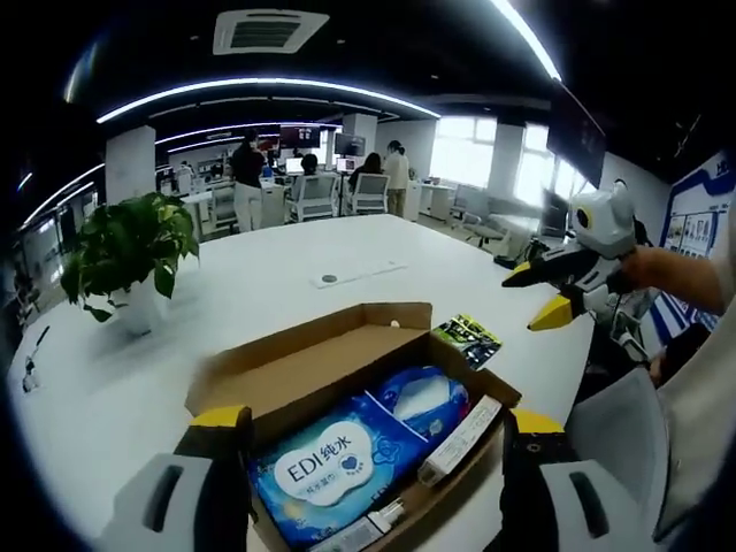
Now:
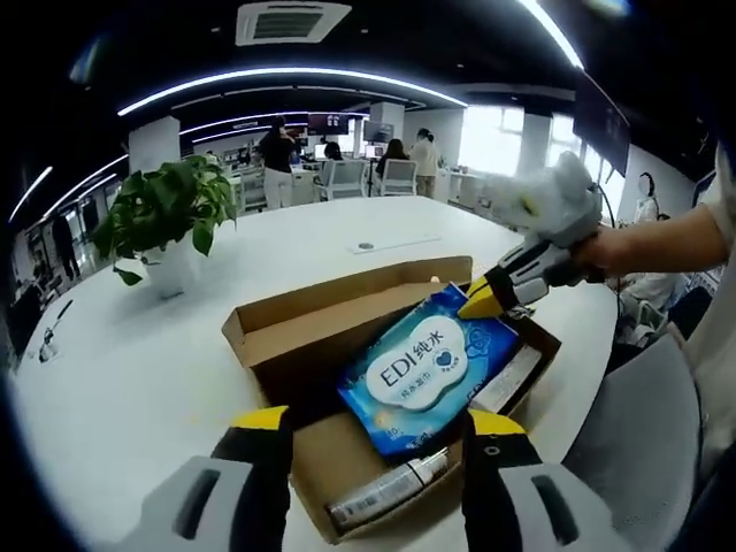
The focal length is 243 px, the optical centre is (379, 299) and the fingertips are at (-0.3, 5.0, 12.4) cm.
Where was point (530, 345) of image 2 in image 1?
[490, 396]
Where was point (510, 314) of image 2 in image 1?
[469, 367]
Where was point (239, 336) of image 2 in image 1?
[203, 394]
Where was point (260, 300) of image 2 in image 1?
[222, 352]
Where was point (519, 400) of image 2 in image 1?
[476, 455]
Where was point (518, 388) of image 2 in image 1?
[474, 443]
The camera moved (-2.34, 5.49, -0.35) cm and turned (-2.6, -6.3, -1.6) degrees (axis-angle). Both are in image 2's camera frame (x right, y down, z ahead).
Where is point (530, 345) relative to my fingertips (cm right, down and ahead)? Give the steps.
Same point in image 1: (490, 396)
Lens distortion: too large to triangulate
Depth ≈ 25.2 cm
Right of the camera ≈ 18.5 cm
Down from the camera ≈ 5.6 cm
From the fingertips = (right, down, depth) − fingertips = (18.5, 5.6, 25.2) − (-0.3, 5.0, 12.4) = (18.8, 0.6, 12.8) cm
Between the fingers? no
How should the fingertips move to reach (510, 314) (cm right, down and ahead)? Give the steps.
Same point in image 1: (469, 367)
Lens distortion: too large to triangulate
Depth ≈ 27.0 cm
Right of the camera ≈ 16.2 cm
Down from the camera ≈ 1.9 cm
From the fingertips = (right, down, depth) − fingertips = (16.2, 1.9, 27.0) − (-0.3, 5.0, 12.4) = (16.5, -3.1, 14.6) cm
Between the fingers? no
